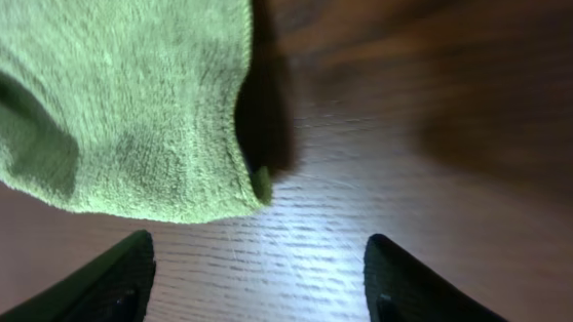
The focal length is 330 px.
How far must the arm move sideways so the gripper is aligned with the green cloth at pixel (88, 80)? (in centimetres) Roughly is fine. Digits only. Use signs: + is left. 9
Would the hand remain short of the green cloth at pixel (88, 80) following a 15 cm forward move along its axis? Reply YES or NO. NO
